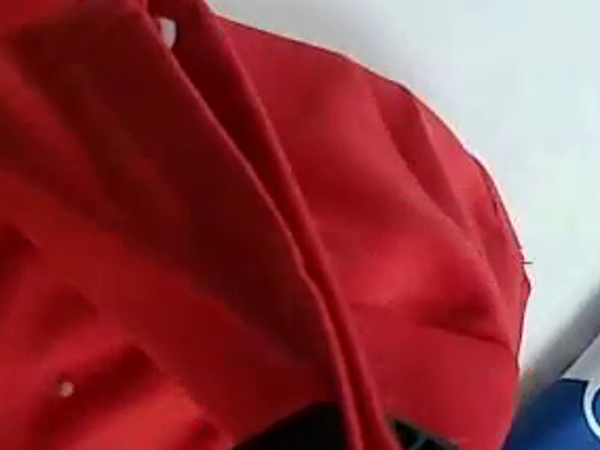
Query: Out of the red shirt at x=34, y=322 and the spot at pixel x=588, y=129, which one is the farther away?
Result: Probably the spot at pixel x=588, y=129.
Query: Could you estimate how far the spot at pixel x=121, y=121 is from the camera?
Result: 14.4 cm from the camera.
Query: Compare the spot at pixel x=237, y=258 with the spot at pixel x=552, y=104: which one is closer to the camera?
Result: Looks like the spot at pixel x=237, y=258.
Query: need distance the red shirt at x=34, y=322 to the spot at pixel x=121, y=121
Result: Estimated: 11.9 cm.
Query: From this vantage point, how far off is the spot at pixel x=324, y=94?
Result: 25.4 cm or so.
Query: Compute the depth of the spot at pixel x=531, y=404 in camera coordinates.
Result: Looks like 27.9 cm.
